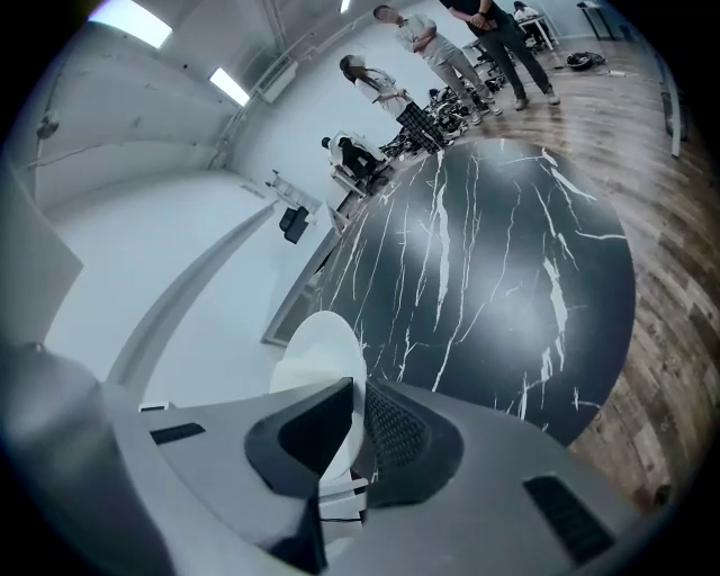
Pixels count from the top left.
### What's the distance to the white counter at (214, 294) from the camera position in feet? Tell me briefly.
Estimated at 3.6 ft.

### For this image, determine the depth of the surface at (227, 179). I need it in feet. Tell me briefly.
8.1 ft from the camera.

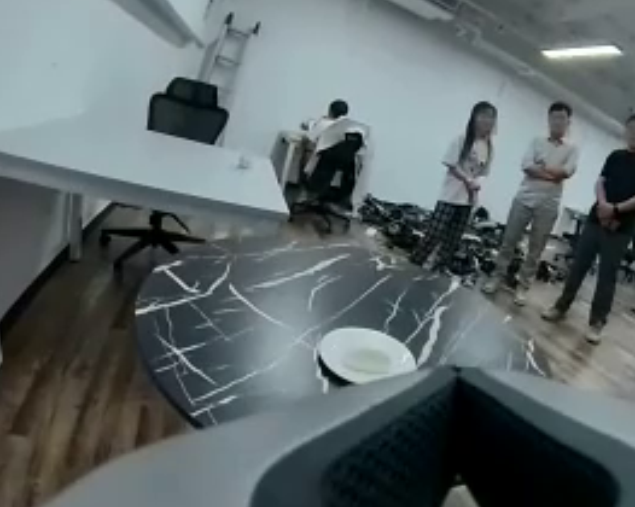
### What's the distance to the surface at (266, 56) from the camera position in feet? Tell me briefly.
Estimated at 13.3 ft.

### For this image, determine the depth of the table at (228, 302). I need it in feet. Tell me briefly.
2.2 ft from the camera.

